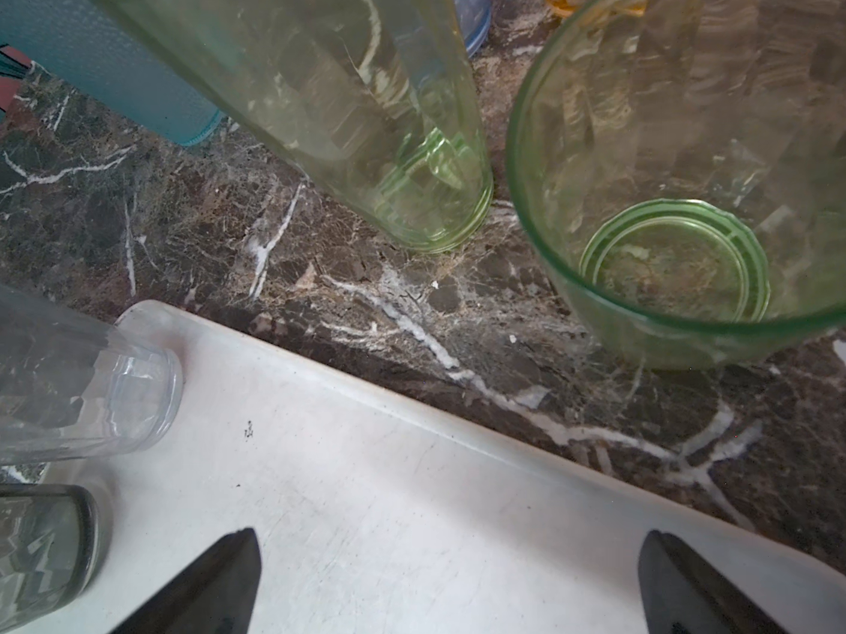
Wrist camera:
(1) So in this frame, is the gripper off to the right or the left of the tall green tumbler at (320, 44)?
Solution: right
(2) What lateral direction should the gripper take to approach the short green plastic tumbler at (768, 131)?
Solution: right
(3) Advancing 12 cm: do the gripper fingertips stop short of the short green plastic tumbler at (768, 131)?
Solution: no
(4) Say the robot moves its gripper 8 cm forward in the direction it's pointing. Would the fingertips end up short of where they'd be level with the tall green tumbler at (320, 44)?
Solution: no
